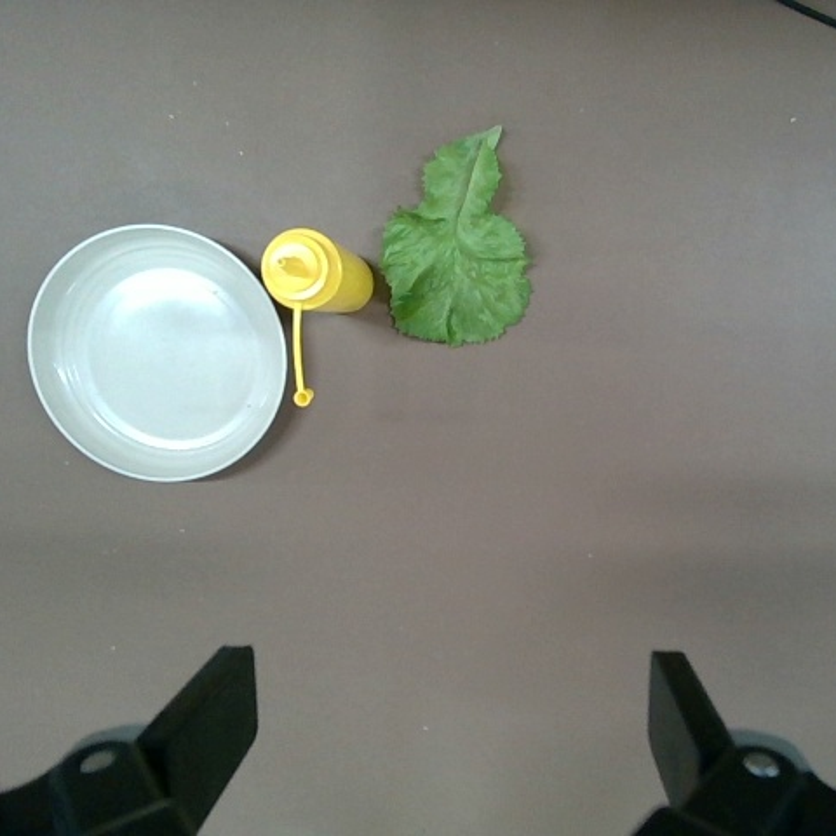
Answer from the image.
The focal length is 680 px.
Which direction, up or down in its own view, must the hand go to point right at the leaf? up
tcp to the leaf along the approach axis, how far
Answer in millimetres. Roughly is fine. 378 mm
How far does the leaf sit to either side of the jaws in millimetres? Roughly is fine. left: 24 mm
